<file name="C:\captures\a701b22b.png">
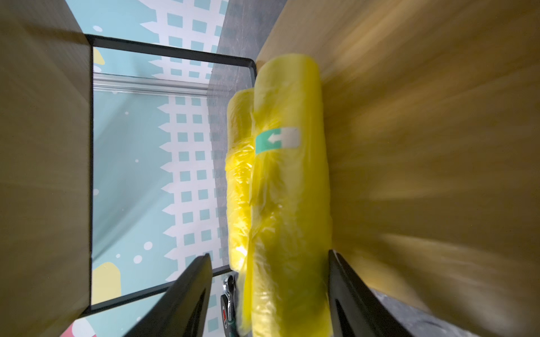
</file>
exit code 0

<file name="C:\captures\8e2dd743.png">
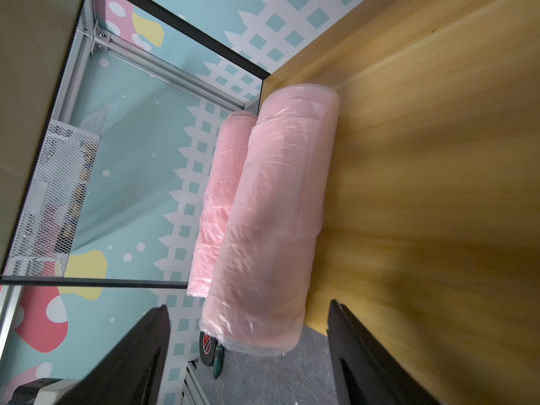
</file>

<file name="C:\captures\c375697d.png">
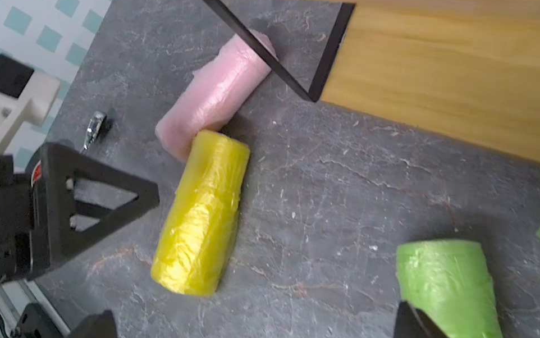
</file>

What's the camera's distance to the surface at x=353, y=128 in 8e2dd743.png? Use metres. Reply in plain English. The camera is separated from the surface at x=353, y=128 in 8e2dd743.png by 0.144 m.
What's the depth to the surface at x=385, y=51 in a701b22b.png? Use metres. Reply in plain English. The photo places the surface at x=385, y=51 in a701b22b.png at a depth of 0.086 m.
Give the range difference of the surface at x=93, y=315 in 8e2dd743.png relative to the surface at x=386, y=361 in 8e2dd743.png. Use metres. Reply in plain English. With the surface at x=386, y=361 in 8e2dd743.png set to zero depth, the surface at x=93, y=315 in 8e2dd743.png sits at 0.426 m.
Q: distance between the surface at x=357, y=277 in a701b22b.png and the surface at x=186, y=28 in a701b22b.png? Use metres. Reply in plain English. The straight-line distance between the surface at x=357, y=277 in a701b22b.png and the surface at x=186, y=28 in a701b22b.png is 0.534 m.
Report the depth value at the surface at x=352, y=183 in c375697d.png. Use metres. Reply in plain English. The camera's distance to the surface at x=352, y=183 in c375697d.png comes out to 0.319 m.
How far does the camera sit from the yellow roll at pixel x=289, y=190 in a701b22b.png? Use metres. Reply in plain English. The range from the camera to the yellow roll at pixel x=289, y=190 in a701b22b.png is 0.091 m.
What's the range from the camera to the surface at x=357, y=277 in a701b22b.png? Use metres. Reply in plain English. Relative to the camera, the surface at x=357, y=277 in a701b22b.png sits at a depth of 0.071 m.
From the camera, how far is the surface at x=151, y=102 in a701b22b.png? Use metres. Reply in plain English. Looking through the camera, the surface at x=151, y=102 in a701b22b.png is about 0.598 m away.
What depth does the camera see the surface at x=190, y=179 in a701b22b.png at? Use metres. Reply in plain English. In camera coordinates, the surface at x=190, y=179 in a701b22b.png has a depth of 0.604 m.
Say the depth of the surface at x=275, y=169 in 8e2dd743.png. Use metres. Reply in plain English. The surface at x=275, y=169 in 8e2dd743.png lies at roughly 0.135 m from the camera.
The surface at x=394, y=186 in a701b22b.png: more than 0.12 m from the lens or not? no
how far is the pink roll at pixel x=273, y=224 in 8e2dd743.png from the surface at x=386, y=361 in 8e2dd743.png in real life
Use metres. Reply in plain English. Taking depth into account, the surface at x=386, y=361 in 8e2dd743.png and the pink roll at pixel x=273, y=224 in 8e2dd743.png are 0.074 m apart.
